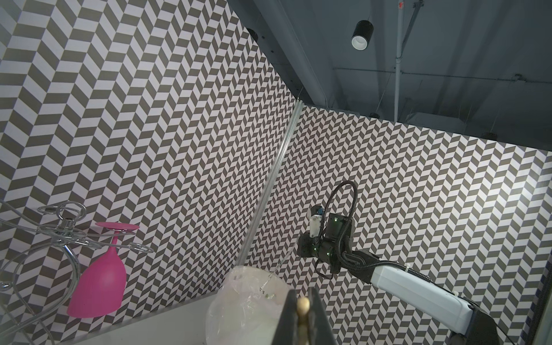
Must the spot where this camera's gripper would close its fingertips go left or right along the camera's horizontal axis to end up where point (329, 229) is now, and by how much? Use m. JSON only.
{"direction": "right", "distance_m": 0.093}

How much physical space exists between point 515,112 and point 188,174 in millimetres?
3352

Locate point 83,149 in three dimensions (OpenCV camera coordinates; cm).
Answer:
(-43.2, -6.9, 39.7)

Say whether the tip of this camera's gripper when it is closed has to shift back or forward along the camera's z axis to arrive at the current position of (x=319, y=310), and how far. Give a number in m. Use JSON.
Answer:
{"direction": "back", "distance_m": 0.019}

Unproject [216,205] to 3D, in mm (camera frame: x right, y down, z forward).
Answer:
(-287, 74, 725)

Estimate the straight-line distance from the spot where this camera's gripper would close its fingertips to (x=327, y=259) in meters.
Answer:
0.414

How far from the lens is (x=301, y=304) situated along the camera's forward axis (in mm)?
79

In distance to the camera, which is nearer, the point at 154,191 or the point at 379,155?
the point at 154,191

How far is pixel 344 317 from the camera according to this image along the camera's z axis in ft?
2.343

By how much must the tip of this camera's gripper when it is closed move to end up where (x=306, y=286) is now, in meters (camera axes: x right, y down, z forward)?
(0.056, 0.340, 0.700)

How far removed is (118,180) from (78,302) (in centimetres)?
23.9

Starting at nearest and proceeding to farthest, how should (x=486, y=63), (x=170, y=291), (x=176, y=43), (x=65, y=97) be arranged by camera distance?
(x=65, y=97)
(x=176, y=43)
(x=170, y=291)
(x=486, y=63)

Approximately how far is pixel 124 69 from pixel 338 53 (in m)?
2.717

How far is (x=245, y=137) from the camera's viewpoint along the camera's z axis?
2.447 feet

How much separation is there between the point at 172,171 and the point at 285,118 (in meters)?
0.541

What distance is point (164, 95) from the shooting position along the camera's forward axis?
482 millimetres

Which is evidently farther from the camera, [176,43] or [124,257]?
[124,257]

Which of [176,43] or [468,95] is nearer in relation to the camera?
[176,43]

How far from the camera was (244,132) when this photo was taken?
28.79 inches

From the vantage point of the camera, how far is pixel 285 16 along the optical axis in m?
1.890

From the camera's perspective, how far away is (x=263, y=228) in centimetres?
92.6

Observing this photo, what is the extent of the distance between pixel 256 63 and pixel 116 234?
0.620m

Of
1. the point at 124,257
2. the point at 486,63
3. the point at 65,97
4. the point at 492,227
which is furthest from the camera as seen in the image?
the point at 486,63

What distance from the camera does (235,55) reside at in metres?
0.604

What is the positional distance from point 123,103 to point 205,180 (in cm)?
28.8

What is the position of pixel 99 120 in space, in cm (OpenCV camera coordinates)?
(-40.4, -12.7, 40.3)

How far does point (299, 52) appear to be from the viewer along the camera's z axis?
2187 mm
